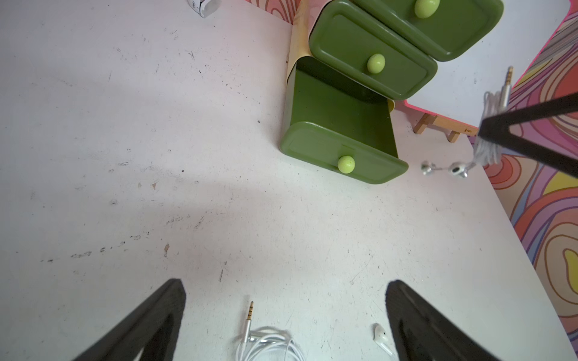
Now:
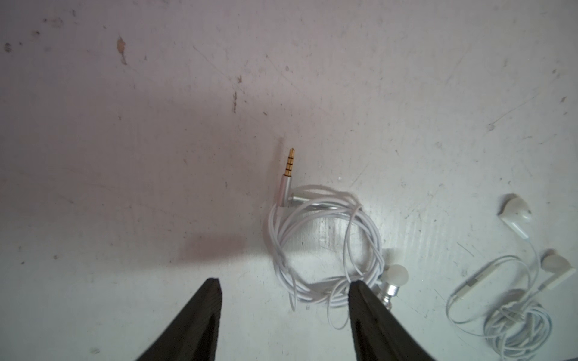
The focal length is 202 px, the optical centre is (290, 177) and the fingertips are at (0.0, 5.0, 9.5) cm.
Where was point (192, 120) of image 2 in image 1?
[195, 287]
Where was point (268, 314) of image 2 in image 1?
out of view
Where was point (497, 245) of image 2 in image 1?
out of view
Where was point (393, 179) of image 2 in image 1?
[309, 318]
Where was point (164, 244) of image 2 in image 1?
out of view
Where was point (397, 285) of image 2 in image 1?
out of view
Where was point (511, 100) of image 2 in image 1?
[356, 268]
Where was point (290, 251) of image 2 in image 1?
out of view
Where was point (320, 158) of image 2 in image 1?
[267, 307]
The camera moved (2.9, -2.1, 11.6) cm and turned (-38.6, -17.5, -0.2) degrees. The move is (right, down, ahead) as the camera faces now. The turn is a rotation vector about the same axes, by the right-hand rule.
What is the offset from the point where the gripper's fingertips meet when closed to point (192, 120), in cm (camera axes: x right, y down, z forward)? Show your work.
Same point in image 1: (195, 287)
Lens distortion: small
With the camera's turn undone = (195, 287) rotated by (38.6, 17.5, 0.2) degrees = (270, 138)
Shift in x = 270 - 192 = 78 px
Pixels from centre = 270 - 290 = -20 px
Depth = (focal length * move right - pixels from centre * move ahead) / shift = (202 * 2.9 - (-20) * 11.6) / 78 = (585.8 - (-232)) / 78 = 817.8 / 78 = 10.5 cm
Right of the camera ≈ -5.1 cm
Down from the camera ≈ -2.8 cm
Offset = (right, down, depth) - fingertips = (-5.1, -2.8, 10.5) - (0.0, 5.0, 9.5) = (-5.1, -7.8, 1.0) cm
Between the fingers? no
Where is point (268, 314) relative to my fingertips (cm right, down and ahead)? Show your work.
Same point in image 1: out of view, so can't triangulate
Depth ≈ 13.6 cm
Right of the camera ≈ -1.5 cm
Down from the camera ≈ 8.7 cm
Offset = (right, down, depth) - fingertips = (-1.5, 8.7, 13.6) - (0.0, 5.0, 9.5) = (-1.5, 3.7, 4.1) cm
Between the fingers? no
